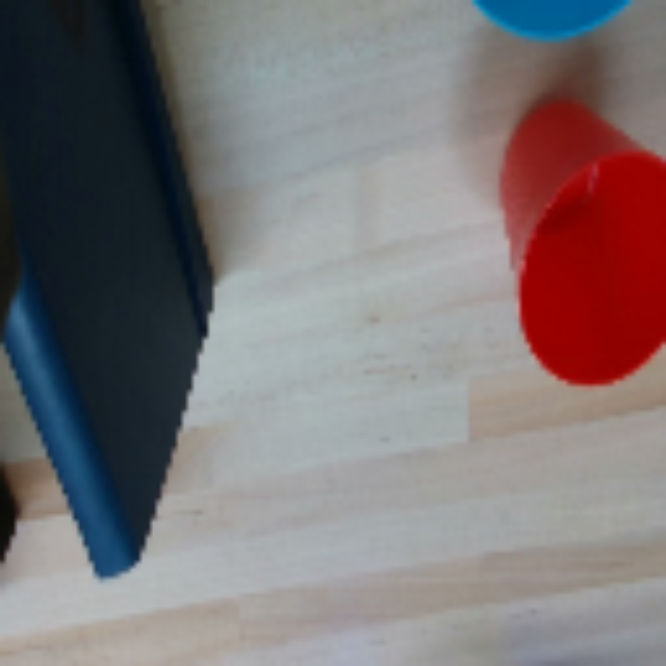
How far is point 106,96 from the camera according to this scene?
0.851 ft

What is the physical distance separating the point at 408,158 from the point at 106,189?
0.502 ft

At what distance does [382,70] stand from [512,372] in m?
0.153

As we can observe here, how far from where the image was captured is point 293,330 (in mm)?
368

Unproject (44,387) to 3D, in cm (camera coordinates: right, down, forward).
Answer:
(-9.0, 1.3, 20.1)

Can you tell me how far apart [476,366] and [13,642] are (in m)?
0.351

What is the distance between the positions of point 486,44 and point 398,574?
0.860 ft

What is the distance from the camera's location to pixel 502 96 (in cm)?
31.9

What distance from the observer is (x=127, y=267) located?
25.5 centimetres

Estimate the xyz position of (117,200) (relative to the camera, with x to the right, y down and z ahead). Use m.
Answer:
(-0.086, -0.039, 0.255)

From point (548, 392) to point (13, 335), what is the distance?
0.966 ft

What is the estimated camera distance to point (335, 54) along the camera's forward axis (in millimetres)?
312

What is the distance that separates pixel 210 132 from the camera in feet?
1.066

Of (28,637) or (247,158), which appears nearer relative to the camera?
(247,158)

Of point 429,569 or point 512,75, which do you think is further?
point 429,569

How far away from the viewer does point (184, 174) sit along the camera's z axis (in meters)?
0.330

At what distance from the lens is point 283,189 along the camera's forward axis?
0.336m

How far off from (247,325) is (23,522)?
0.184 meters

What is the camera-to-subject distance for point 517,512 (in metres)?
0.419

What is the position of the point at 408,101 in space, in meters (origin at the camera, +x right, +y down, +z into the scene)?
(0.037, -0.086, 0.320)
